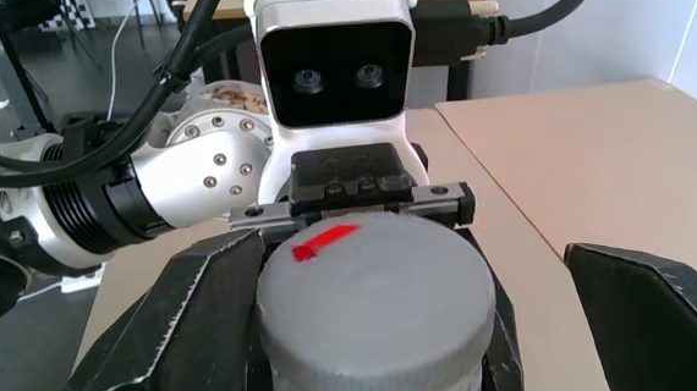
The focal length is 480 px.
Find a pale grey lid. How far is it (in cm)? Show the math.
Position in the image: (377, 292)
Endpoints: (259, 308), (493, 308)
Apparent size = 493 − 259 = 234 px
True size ≈ 4.3 cm
Distance = focal length × true size / apparent size = 480 × 4.3 / 234 = 8.8 cm
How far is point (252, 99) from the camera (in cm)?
21.8
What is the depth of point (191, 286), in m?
0.068
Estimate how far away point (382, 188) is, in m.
0.143
